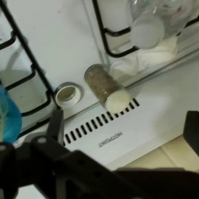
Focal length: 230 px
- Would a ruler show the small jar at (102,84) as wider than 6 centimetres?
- No.
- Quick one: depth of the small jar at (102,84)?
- 0.342 metres from the camera.
